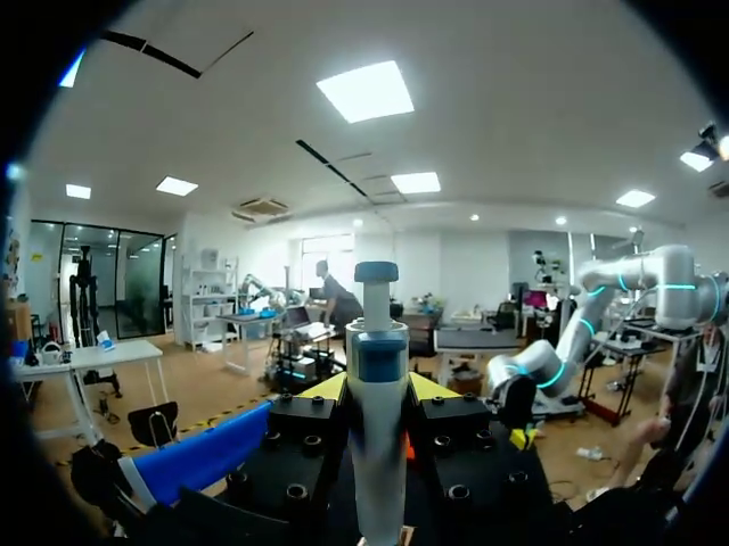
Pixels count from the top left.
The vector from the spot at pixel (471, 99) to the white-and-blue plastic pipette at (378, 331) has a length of 2.12 metres.
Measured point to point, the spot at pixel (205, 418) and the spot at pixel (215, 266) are 3.27 metres apart.
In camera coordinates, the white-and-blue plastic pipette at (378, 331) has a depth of 0.10 metres.
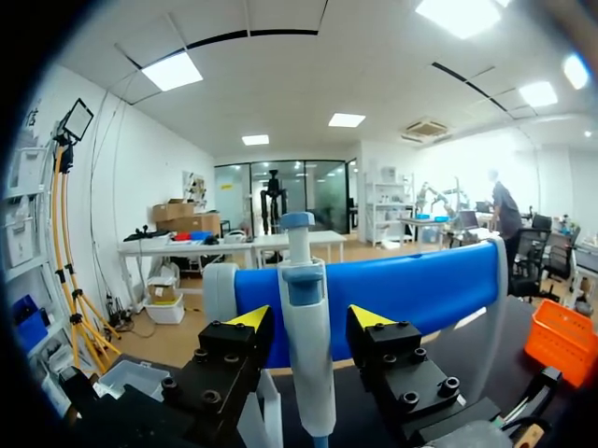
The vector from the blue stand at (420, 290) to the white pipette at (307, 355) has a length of 0.10 metres.
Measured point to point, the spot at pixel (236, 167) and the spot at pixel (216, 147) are 1.15 metres apart.
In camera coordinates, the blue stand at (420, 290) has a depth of 0.13 metres.
